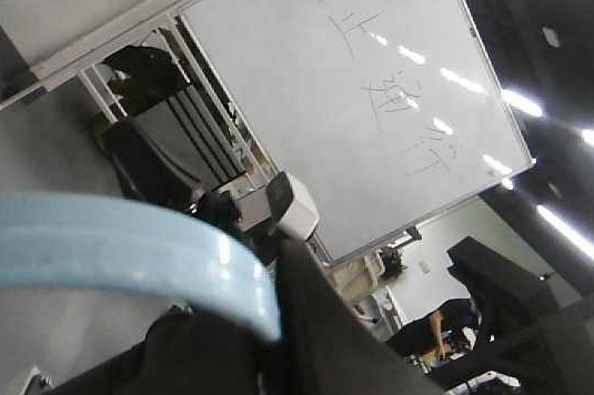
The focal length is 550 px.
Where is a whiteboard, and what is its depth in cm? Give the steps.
Pixel: (341, 43)
Edges: (252, 131), (471, 22)
Size in the image = √((471 − 252)² + (131 − 22)²) = 245 px
Physical size ≈ 88.7 cm
Depth = focal length × physical size ÷ size in the image = 550 × 88.7 ÷ 245 = 199.1 cm
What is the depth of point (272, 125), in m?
2.017
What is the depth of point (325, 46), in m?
1.957
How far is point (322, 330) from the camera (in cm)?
8.1
